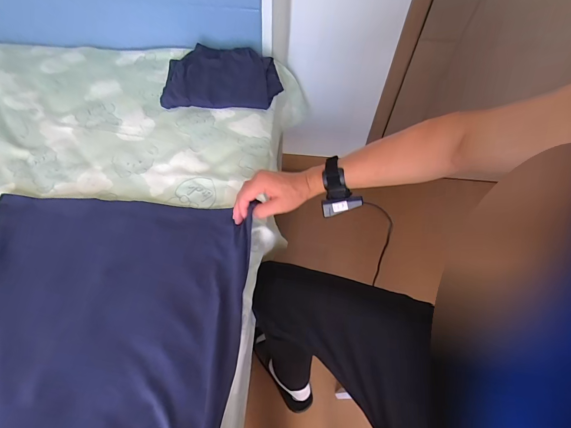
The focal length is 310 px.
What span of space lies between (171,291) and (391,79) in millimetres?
1206

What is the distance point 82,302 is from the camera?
1.614 ft

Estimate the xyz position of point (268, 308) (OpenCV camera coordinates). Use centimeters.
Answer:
(-3.1, 17.1, 55.7)

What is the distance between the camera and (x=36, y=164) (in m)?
0.701

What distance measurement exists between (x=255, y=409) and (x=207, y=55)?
1.036 meters

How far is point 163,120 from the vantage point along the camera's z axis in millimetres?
799

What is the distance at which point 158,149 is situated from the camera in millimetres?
735

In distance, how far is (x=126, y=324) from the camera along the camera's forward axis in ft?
1.562

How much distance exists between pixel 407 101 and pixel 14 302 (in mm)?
1459

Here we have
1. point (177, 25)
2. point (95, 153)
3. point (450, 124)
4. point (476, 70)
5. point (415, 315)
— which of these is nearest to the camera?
point (450, 124)

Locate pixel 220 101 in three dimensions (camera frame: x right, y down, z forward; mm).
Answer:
(-175, -302, 834)

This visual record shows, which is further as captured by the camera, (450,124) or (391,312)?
(391,312)

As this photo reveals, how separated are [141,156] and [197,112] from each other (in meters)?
0.194

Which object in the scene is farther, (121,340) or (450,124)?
(121,340)

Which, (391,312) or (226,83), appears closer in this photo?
(391,312)

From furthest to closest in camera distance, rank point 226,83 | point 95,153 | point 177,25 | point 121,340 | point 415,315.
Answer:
point 177,25 → point 226,83 → point 95,153 → point 415,315 → point 121,340

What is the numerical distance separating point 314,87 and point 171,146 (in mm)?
968

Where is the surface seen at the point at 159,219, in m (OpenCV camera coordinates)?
(-0.245, 0.011, 0.597)

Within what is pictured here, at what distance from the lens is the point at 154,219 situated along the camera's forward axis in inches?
23.46

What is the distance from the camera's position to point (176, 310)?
0.490 metres

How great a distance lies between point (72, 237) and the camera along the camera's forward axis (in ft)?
1.854

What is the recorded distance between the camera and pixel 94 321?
0.475m

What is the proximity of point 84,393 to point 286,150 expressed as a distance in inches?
46.16
